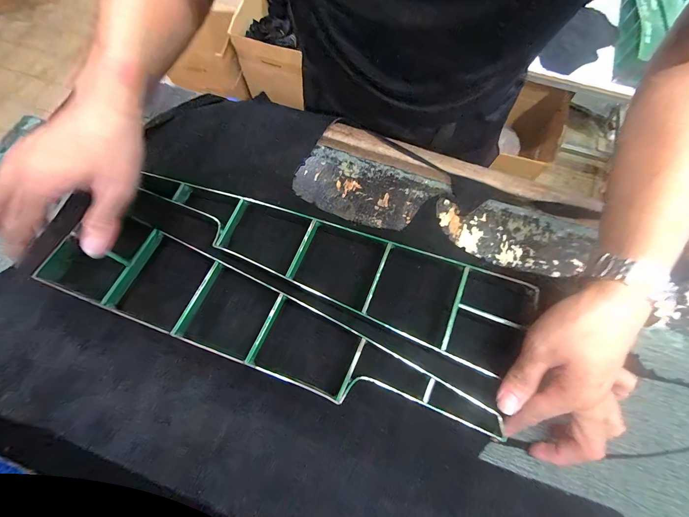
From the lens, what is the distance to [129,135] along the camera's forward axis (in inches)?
10.07

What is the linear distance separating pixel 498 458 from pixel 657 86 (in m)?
0.368

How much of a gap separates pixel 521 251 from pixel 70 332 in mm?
541

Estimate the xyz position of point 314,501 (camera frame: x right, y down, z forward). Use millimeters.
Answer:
(-27, 223, 266)

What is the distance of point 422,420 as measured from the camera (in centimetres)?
30.1

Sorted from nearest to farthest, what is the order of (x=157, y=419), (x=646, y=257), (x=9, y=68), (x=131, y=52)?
(x=646, y=257) → (x=131, y=52) → (x=157, y=419) → (x=9, y=68)

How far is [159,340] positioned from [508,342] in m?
0.390

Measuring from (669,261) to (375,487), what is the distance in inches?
12.24

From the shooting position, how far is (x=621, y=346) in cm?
22.9

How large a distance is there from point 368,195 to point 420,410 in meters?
0.269

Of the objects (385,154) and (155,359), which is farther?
(385,154)

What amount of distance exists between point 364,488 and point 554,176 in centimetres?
203.4

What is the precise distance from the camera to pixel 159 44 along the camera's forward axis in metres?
0.281

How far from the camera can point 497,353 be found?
0.329m

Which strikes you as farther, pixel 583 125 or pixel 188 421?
pixel 583 125

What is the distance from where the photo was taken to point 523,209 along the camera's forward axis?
1.286 ft

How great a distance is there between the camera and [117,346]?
1.026ft

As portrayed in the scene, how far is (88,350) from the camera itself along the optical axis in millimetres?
309

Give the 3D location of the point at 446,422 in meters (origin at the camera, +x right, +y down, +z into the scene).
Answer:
(0.106, 0.168, 0.300)

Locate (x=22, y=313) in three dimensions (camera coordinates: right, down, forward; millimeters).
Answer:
(-354, 61, 319)

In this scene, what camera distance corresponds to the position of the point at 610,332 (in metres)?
0.226

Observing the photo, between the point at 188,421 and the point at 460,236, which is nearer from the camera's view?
the point at 188,421

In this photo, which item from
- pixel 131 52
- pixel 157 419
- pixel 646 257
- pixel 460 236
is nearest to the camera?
pixel 646 257
